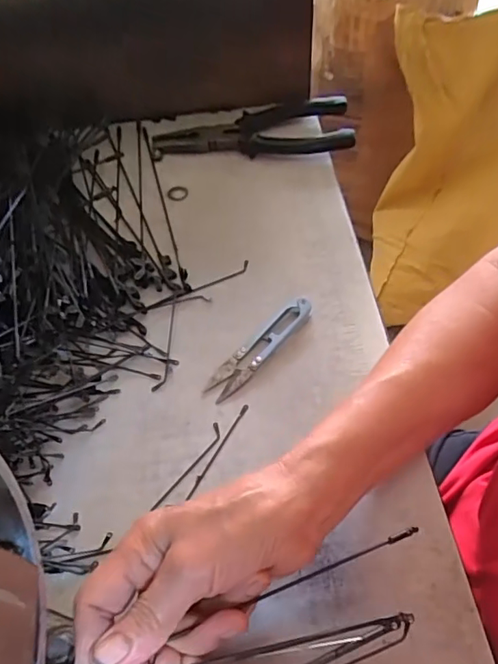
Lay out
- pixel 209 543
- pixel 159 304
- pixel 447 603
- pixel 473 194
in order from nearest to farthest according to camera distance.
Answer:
1. pixel 209 543
2. pixel 447 603
3. pixel 159 304
4. pixel 473 194

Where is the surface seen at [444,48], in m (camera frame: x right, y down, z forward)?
(0.311, -0.441, 0.893)

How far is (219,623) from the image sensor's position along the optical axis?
0.743ft

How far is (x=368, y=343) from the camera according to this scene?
38.7cm

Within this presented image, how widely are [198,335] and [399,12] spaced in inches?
30.41

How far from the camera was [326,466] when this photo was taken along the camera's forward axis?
9.99 inches

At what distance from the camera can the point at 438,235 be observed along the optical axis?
43.80 inches

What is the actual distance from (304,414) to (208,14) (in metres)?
0.375

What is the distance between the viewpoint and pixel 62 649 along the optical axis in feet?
0.795

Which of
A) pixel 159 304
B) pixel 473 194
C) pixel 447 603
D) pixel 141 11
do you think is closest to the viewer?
pixel 447 603

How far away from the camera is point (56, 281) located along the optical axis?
1.319ft

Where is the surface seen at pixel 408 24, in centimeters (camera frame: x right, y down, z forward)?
(25.4, -47.9, 89.8)

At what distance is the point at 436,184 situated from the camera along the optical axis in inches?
45.66

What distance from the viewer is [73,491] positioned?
1.082 ft

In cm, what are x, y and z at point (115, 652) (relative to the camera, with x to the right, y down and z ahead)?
(-5.8, 14.0, 21.8)

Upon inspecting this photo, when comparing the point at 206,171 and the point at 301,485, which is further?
the point at 206,171

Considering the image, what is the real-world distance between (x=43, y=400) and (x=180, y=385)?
9.3 cm

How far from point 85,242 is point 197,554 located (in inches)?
11.83

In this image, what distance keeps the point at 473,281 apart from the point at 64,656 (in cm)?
31.1

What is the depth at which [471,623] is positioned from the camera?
0.901 ft

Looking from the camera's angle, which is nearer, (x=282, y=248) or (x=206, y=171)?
(x=282, y=248)

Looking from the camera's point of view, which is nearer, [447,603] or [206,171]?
[447,603]

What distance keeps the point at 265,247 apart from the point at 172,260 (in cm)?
7.7
